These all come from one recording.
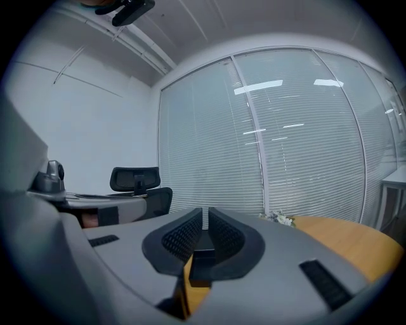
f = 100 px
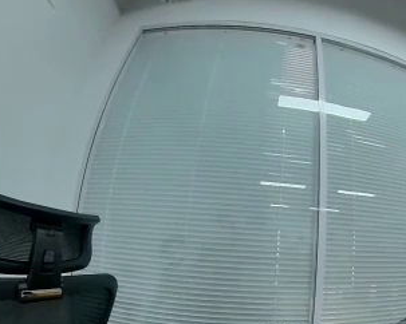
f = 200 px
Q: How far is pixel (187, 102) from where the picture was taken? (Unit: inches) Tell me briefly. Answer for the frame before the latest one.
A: Somewhere near 37.8 in.
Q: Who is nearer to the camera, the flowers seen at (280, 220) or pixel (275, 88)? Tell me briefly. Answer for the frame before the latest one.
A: The flowers seen at (280, 220), it seems.
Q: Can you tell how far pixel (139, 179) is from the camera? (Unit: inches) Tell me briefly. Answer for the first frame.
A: Its depth is about 18.7 in.
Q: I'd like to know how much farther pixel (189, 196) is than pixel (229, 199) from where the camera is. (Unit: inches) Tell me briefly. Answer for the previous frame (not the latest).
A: 6.1 in.
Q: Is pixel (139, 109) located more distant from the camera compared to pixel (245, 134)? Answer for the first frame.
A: yep
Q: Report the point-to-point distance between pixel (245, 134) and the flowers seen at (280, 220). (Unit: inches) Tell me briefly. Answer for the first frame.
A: Close to 23.8 in.
